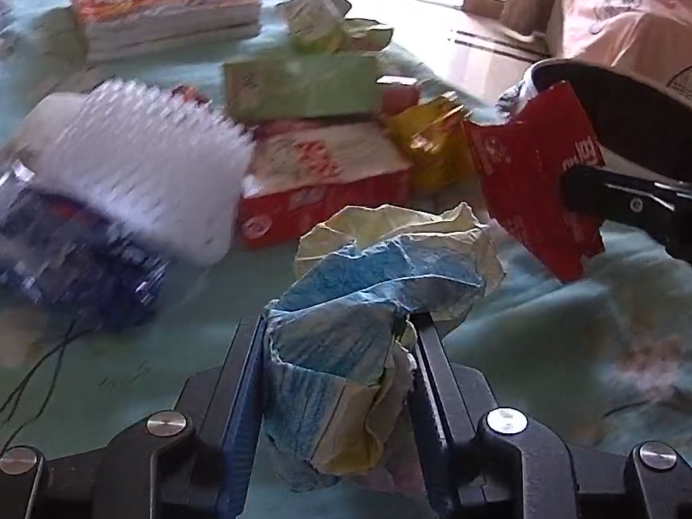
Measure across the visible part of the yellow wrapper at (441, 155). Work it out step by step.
Actual size ≈ 5.0 cm
Edge pixels: (418, 102), (454, 184)
Size in pixels = √((454 − 418)² + (184 − 102)²) = 90 px
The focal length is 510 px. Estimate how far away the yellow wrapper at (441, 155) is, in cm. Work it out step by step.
Depth = focal length × actual size ÷ size in pixels = 510 × 5.0 ÷ 90 = 28.3 cm
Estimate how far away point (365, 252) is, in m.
0.121
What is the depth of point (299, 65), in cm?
26.6
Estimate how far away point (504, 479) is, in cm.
6.5
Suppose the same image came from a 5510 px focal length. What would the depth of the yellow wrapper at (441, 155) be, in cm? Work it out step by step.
Depth = focal length × actual size ÷ size in pixels = 5510 × 5.0 ÷ 90 = 306.1 cm
